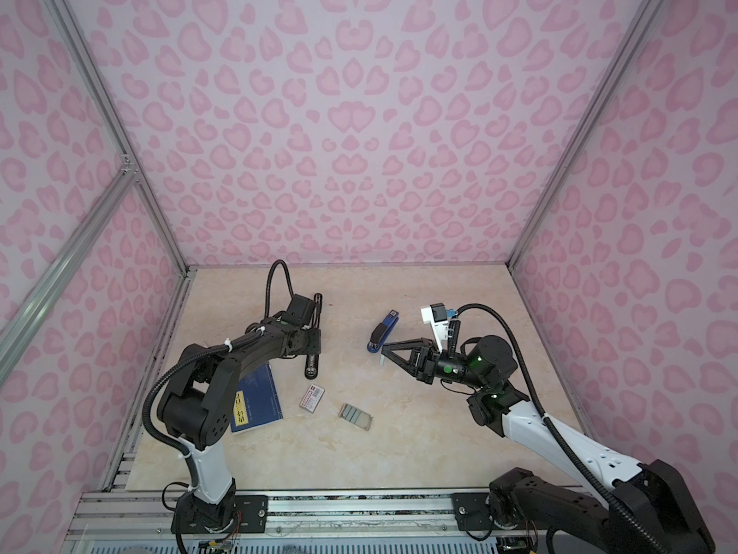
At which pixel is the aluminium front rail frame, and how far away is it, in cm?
(424, 523), 73.5 cm
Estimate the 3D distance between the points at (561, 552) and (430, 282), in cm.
77.0
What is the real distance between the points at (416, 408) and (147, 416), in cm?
66.8
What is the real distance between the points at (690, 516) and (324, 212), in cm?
97.7
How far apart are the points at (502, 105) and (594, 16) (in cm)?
21.9
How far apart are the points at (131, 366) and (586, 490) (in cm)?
103.6
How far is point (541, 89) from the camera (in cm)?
83.8
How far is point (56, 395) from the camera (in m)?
0.712
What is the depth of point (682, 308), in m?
0.687
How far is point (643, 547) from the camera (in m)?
0.401
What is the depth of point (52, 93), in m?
0.698
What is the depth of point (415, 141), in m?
0.937
